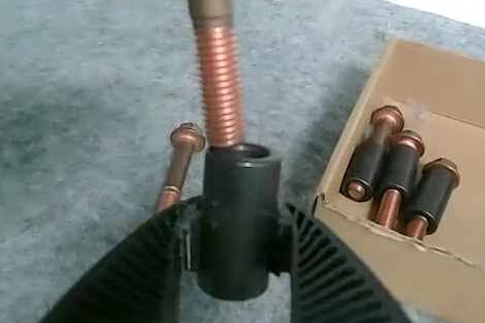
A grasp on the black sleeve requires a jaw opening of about 2.0 cm.
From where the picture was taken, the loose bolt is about 25.1 cm away.
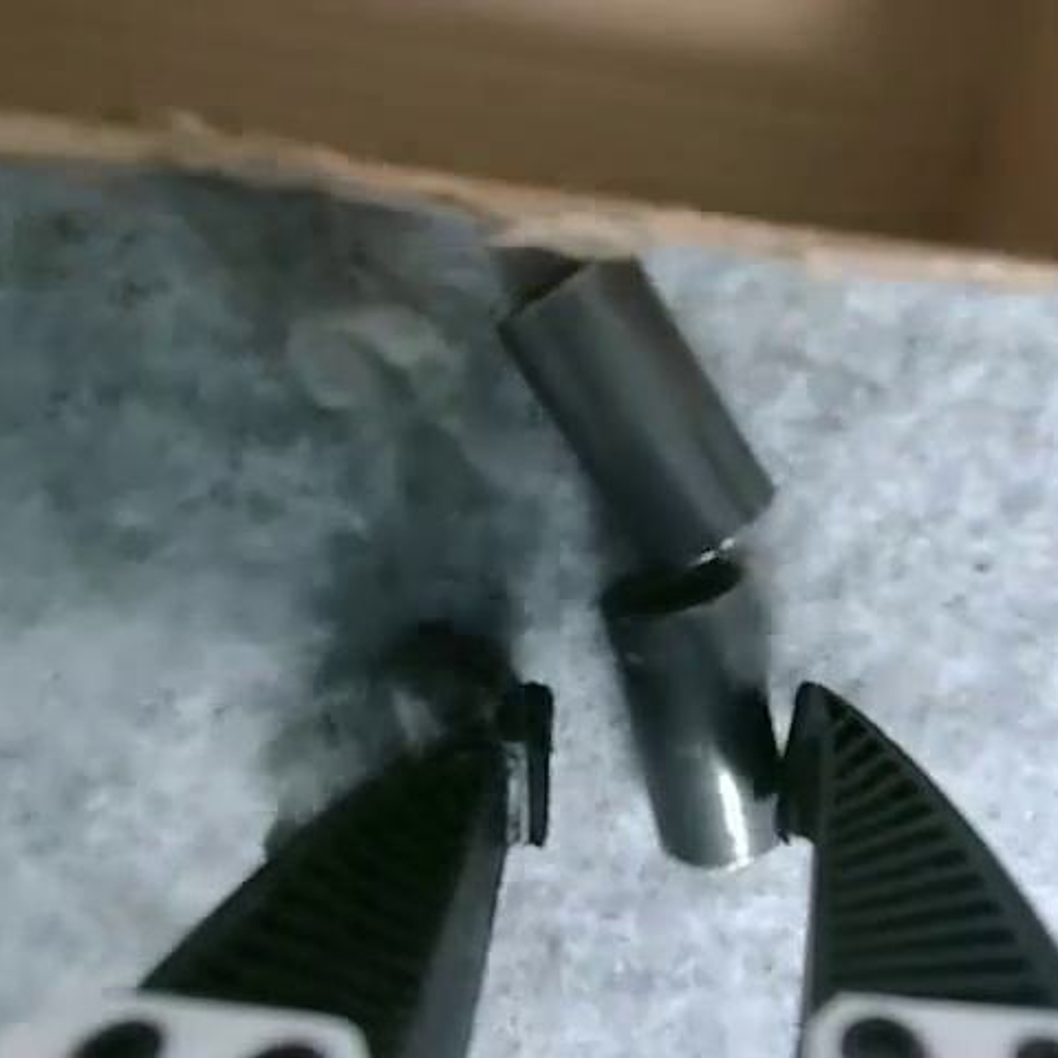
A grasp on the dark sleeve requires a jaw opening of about 1.7 cm.
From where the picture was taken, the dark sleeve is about 12.0 cm away.
